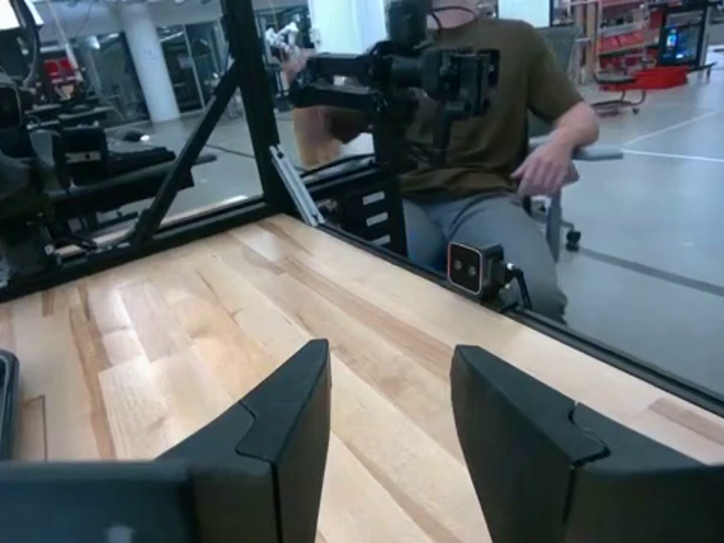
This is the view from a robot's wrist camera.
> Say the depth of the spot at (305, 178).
85.2 centimetres, roughly.
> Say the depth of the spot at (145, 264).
65.3 centimetres, roughly.
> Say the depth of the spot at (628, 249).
238.6 centimetres, roughly.
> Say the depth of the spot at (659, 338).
174.4 centimetres, roughly.
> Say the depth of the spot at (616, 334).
180.3 centimetres, roughly.
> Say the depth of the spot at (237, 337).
45.4 centimetres, roughly.
